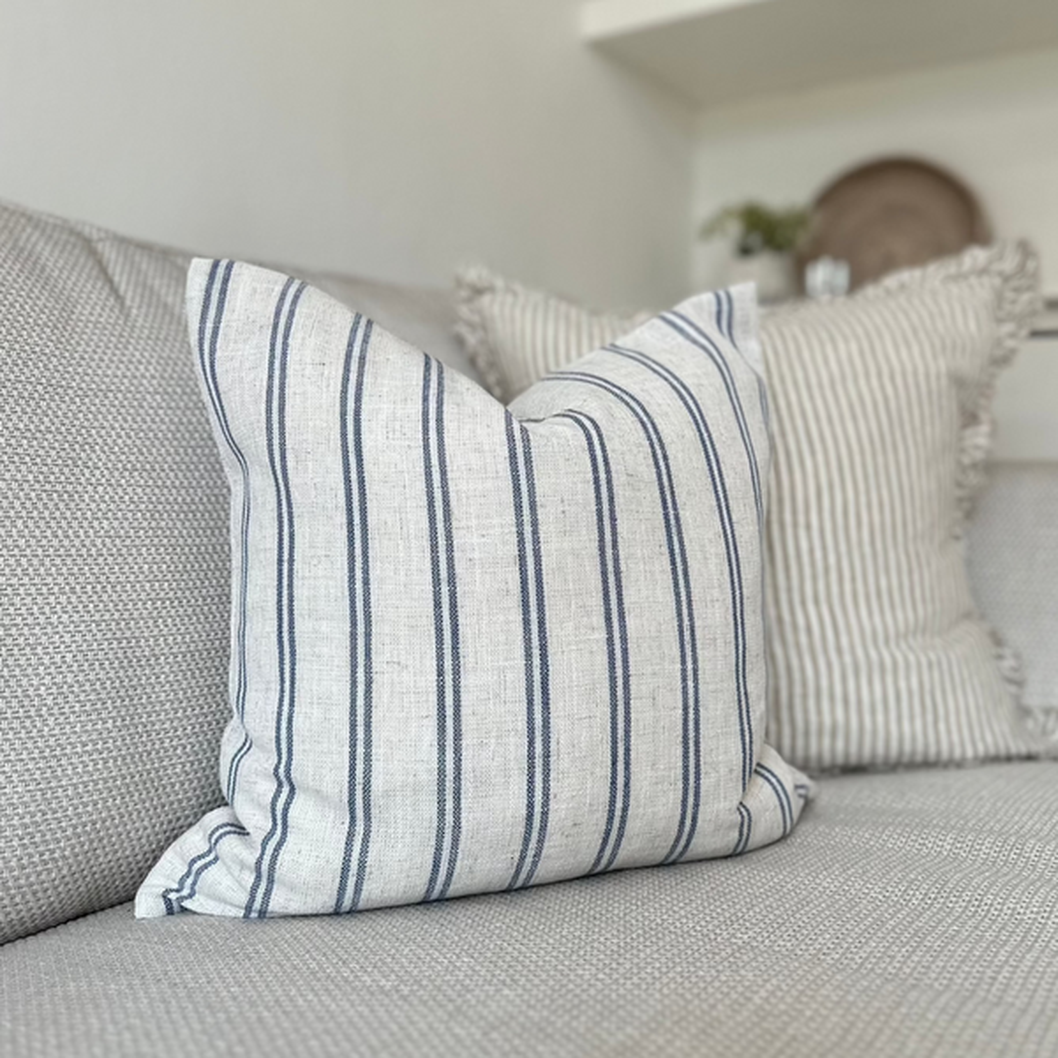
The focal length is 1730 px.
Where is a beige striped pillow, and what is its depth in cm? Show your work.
Location: (857, 498)
Opposite edges: (767, 318), (979, 757)
Size in pixels = √((979 − 767)² + (757 − 318)²) = 488 px
Physical size ≈ 46.8 cm
Depth = focal length × physical size ÷ size in pixels = 1730 × 46.8 ÷ 488 = 165.9 cm
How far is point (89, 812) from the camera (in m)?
1.324
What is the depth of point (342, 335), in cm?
131.2
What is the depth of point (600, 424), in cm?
134.9
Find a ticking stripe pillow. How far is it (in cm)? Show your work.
Location: (480, 610)
Opposite edges: (327, 912), (697, 298)
Size in pixels = √((697 − 327)² + (912 − 298)²) = 717 px
Physical size ≈ 53.9 cm
Depth = focal length × physical size ÷ size in pixels = 1730 × 53.9 ÷ 717 = 130.1 cm
